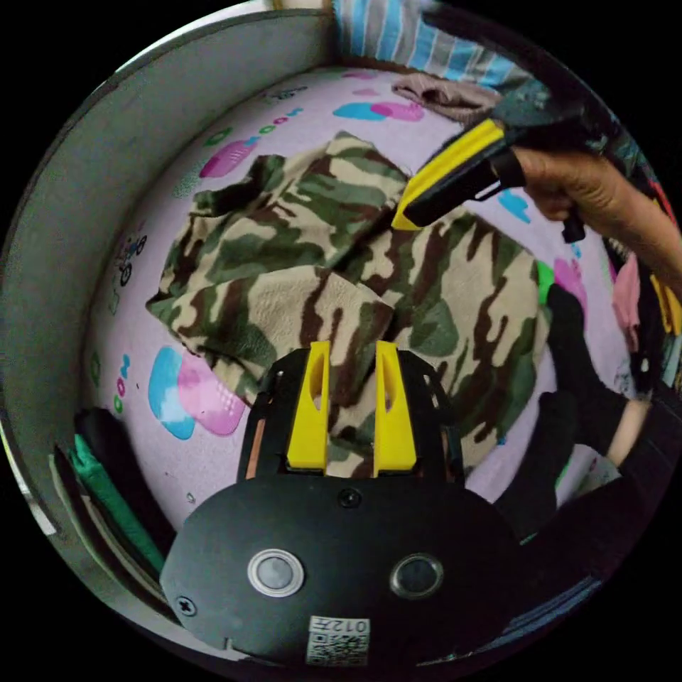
### Looking at this photo, what's the depth of pixel (311, 217)?
Options: 23 centimeters | 8 centimeters | 13 centimeters
23 centimeters

### Looking at this photo, what's the depth of pixel (313, 314)?
Options: 21 centimeters | 13 centimeters
21 centimeters

### Looking at this photo, what's the depth of pixel (190, 326)?
Options: 13 centimeters | 20 centimeters
20 centimeters

### Looking at this photo, what's the depth of pixel (474, 217)?
Options: 45 centimeters | 21 centimeters
21 centimeters

### Looking at this photo, what's the depth of pixel (307, 236)?
Options: 14 centimeters | 23 centimeters
23 centimeters

### Looking at this photo, what's the depth of pixel (234, 222)?
Options: 11 centimeters | 23 centimeters
23 centimeters

### Report the point-to-point distance between pixel (305, 258) and pixel (190, 326).
Options: 2 centimeters | 17 centimeters | 4 centimeters | 8 centimeters
17 centimeters

